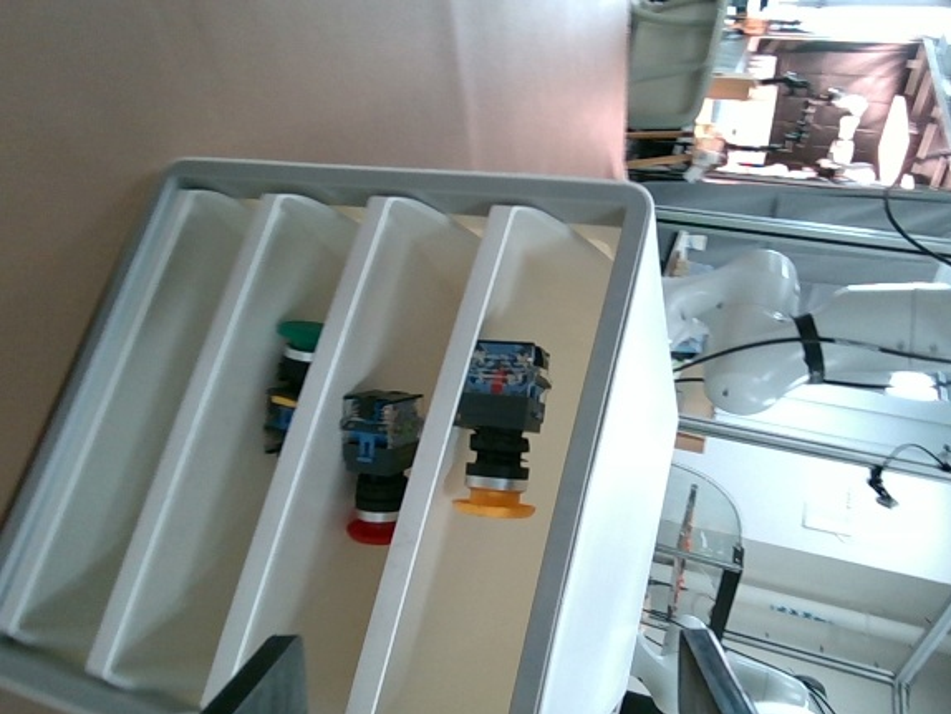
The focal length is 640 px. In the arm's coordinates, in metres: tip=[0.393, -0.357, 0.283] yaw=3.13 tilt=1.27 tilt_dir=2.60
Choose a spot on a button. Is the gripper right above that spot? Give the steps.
Button: pixel (497, 434)
Going straight down, the gripper lands: left of the image
Gap right in the image ≈ 0.121 m
Gap up in the image ≈ -0.030 m
Image right, in the arm's axes = (cos(yaw), sin(yaw)) = (cos(3.13), sin(3.13)) = (-1.000, 0.012)
Image up, in the arm's axes = (-sin(yaw), cos(yaw)) = (-0.012, -1.000)
Move = gap right × image right + gap up × image up = 0.121 × (-1.000, 0.012) + (-0.030) × (-0.012, -1.000) = (-0.121, 0.031) m
New position = tip + move = (0.393, -0.357) + (-0.121, 0.031) = (0.272, -0.326) m
Distance to move = √((-0.121)² + 0.031²) = 0.125 m
Lined up (within 0.02 m)? 0.125 ≥ 0.02, so no
